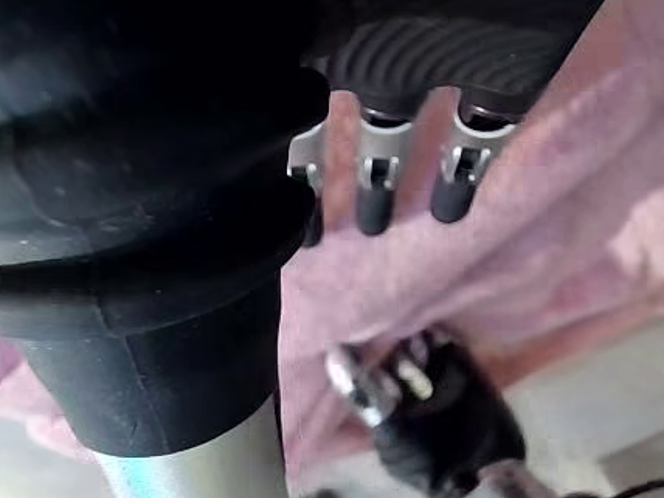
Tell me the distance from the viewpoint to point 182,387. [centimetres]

6.6 cm

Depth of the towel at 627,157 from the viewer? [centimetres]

25.4 cm

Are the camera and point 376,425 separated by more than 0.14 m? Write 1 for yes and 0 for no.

1

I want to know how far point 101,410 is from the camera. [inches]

2.6 in

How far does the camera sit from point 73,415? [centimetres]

6.9 cm

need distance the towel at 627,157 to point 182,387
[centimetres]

26.8 cm

